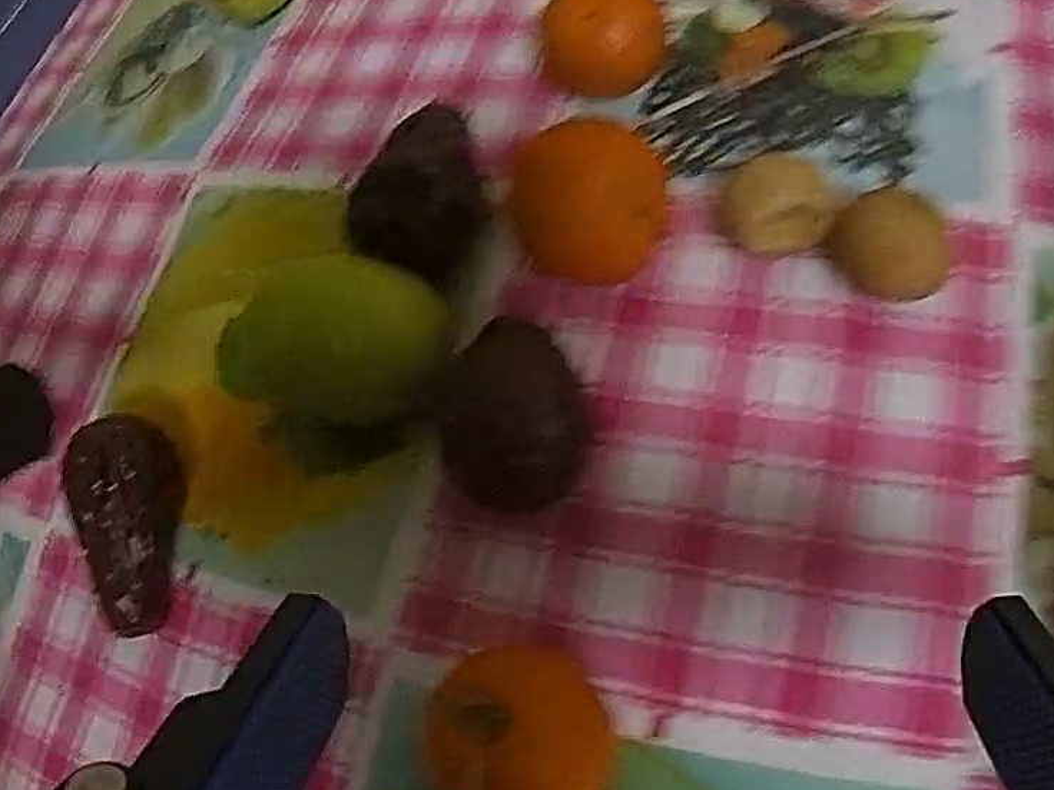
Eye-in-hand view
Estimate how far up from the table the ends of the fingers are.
The tips are 4.7 centimetres up.

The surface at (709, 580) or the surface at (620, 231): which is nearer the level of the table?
It's the surface at (709, 580).

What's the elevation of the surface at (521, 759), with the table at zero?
Its height is 3.0 centimetres.

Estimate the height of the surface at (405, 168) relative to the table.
Its height is 3.0 centimetres.

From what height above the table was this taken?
It's 17.7 centimetres up.

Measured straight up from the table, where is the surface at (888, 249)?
It's 1.7 centimetres up.

